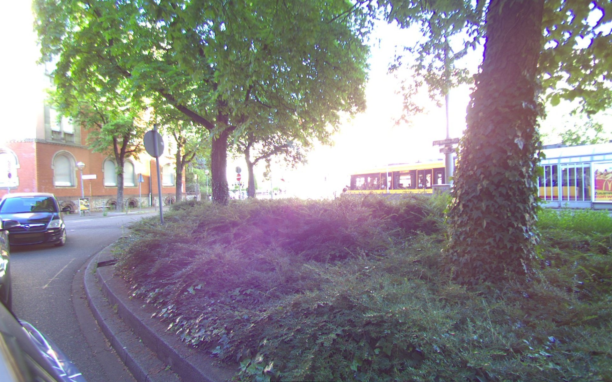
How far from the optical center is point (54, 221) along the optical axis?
9251 mm

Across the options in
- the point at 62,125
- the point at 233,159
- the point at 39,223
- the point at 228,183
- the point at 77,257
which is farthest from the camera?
the point at 62,125

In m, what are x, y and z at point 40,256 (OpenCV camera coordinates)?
(-6.55, 1.63, 7.99)

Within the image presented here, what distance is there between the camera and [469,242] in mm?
4805

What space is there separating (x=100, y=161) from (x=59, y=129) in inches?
162

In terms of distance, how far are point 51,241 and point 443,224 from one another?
1014cm

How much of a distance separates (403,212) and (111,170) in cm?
2978

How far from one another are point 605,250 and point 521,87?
8.67 ft

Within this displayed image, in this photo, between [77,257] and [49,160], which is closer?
[77,257]

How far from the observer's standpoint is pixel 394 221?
621 cm

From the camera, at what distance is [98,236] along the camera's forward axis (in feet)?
38.4

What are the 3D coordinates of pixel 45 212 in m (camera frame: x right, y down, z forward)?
(-7.57, 0.66, 9.42)

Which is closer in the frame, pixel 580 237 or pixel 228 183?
pixel 580 237

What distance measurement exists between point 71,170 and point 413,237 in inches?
1095

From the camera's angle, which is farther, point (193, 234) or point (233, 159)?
point (233, 159)

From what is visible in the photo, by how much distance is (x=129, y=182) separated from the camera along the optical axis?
30707 millimetres

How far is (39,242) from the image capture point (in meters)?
8.77

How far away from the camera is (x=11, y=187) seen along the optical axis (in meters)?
19.8

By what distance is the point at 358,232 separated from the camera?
4.89 metres

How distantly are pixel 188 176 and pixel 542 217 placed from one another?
43478 millimetres

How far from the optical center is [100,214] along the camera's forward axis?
83.9ft

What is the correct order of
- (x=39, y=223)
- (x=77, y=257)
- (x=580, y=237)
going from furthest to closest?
(x=39, y=223) → (x=77, y=257) → (x=580, y=237)

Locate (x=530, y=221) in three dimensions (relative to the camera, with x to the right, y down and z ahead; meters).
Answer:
(2.19, 0.29, 3.04)
